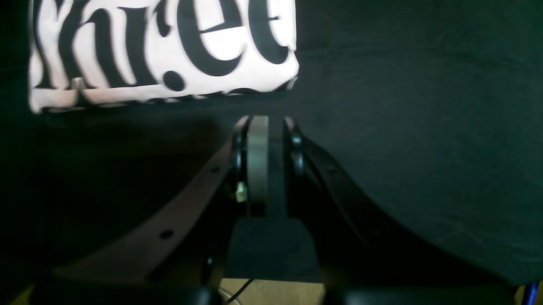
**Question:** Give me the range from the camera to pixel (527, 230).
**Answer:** Approximately 22.8 cm.

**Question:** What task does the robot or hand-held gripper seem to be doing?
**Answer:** It seems to be getting ready to handle or fold a piece of printed cloth.

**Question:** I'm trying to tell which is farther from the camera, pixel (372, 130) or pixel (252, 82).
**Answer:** Pixel (372, 130).

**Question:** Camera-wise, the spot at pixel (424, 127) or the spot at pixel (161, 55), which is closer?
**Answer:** The spot at pixel (161, 55).

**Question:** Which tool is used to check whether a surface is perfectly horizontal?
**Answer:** A spirit level

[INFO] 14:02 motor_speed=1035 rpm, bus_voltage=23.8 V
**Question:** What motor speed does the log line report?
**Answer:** 1035 rpm

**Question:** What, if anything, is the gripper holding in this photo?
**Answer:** It doesn't appear to be holding anything.

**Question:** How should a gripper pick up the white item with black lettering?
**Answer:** Pinch it gently by an edge or fold and lift slowly so that it doesn't snag.

